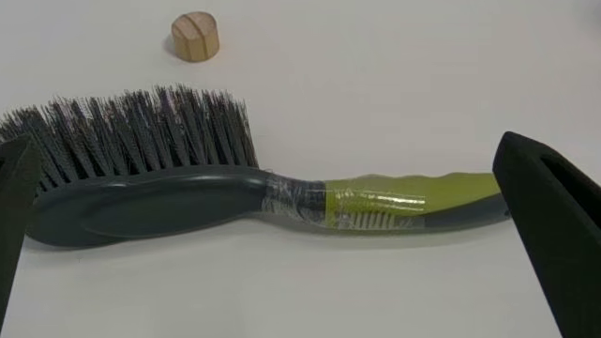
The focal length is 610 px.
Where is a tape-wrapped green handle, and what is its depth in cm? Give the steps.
Location: (372, 203)
Endpoints: (326, 204), (486, 199)
Span in the image = sqrt((486 - 326)^2 + (204 - 199)^2) = 160 px
Real span ≈ 8.1 cm
Depth = focal length * real span / span in the image = 610 * 8.1 / 160 = 30.9 cm
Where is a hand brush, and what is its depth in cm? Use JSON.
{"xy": [151, 173], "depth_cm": 31.2}
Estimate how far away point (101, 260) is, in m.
0.334
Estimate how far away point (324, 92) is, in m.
0.398
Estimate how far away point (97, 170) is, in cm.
32.1
